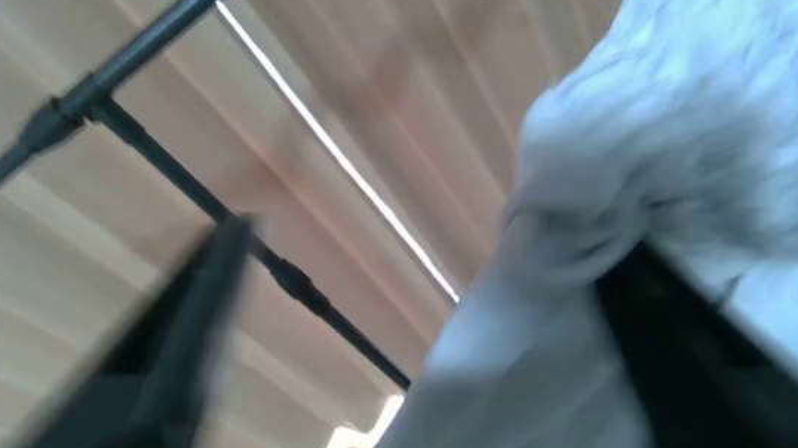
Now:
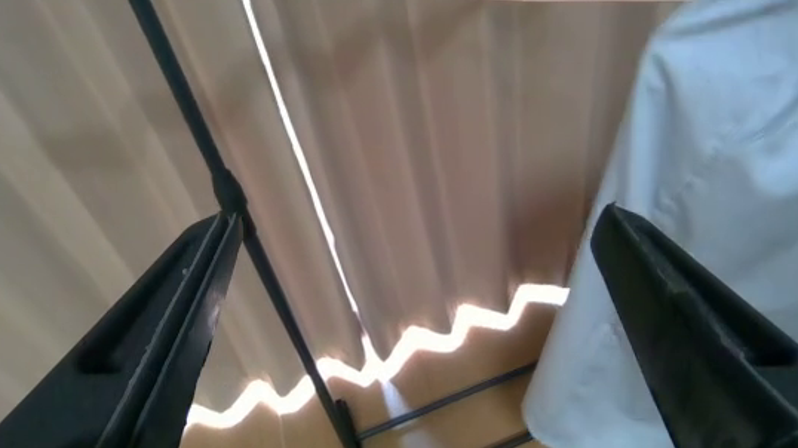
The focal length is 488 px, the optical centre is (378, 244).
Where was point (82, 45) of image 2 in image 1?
[143, 156]
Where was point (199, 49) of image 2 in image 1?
[242, 123]
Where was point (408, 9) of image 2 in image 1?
[434, 6]
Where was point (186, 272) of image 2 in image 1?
on the gripper
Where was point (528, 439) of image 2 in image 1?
hidden
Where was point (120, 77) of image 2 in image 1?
hidden
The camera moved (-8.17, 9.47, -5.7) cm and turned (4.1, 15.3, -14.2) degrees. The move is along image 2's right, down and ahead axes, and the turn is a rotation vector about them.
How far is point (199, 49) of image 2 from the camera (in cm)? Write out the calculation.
Match in image 1: (242, 123)
Lens distortion: small
Corrected for the turn = (242, 123) rotated by (-4.1, -15.3, 14.2) degrees = (127, 99)
Parallax in x = 127 - 199 = -72 px
Pixels from centre = 127 - 378 = -251 px
Depth = (focal length × move right - pixels from centre × move ahead) / parallax = (488 × (-8.17) - (-251) × (-5.7)) / (-72) = (-3986.96 - 1430.7) / (-72) = -5417.66 / (-72) = 75.2 cm
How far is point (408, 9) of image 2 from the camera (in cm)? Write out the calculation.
Match in image 1: (434, 6)
Lens distortion: small
Corrected for the turn = (434, 6) rotated by (-4.1, -15.3, 14.2) degrees = (355, 54)
Parallax in x = 355 - 408 = -53 px
Pixels from centre = 355 - 378 = -23 px
Depth = (focal length × move right - pixels from centre × move ahead) / parallax = (488 × (-8.17) - (-23) × (-5.7)) / (-53) = (-3986.96 - 131.1) / (-53) = -4118.06 / (-53) = 77.7 cm
